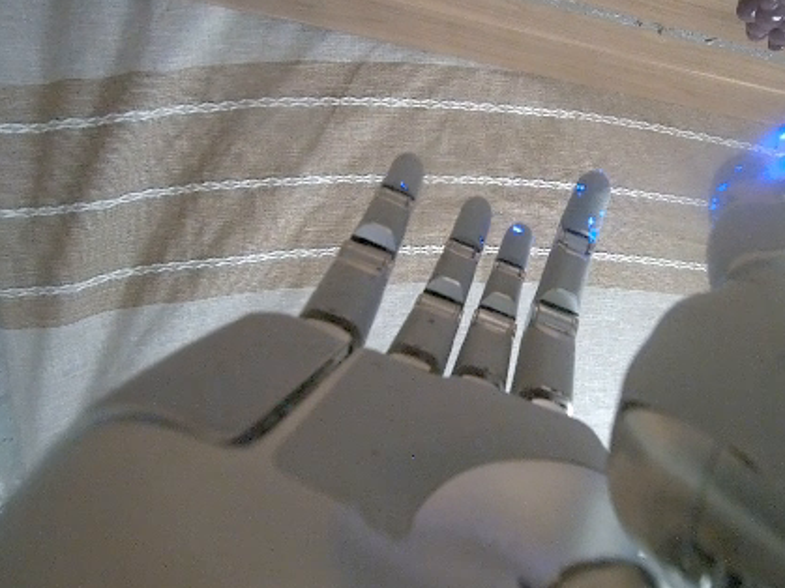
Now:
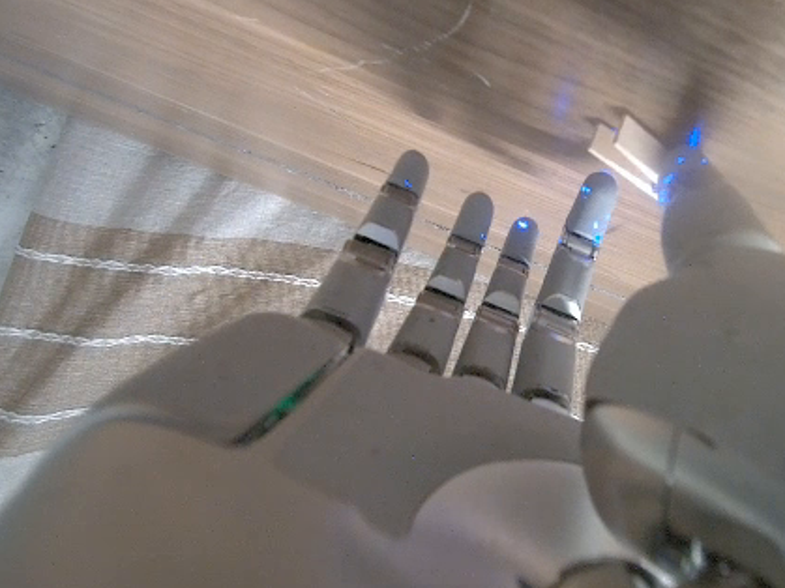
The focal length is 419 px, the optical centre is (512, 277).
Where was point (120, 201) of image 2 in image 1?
[45, 49]
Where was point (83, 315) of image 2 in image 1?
[68, 181]
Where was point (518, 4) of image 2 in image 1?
out of view
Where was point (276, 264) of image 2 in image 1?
[245, 90]
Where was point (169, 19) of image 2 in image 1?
out of view
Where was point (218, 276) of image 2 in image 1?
[189, 115]
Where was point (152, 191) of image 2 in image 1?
[76, 29]
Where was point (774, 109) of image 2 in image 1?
out of view
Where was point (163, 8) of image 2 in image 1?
out of view
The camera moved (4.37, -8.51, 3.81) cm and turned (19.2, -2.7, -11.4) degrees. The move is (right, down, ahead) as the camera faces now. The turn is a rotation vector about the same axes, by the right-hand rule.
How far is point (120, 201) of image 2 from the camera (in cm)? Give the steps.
Same point in image 1: (45, 49)
Lens distortion: small, but non-square pixels can throw off triangulation
Depth ≈ 62.8 cm
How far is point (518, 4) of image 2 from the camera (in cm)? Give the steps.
Same point in image 1: out of view, so can't triangulate
Depth ≈ 10.6 cm
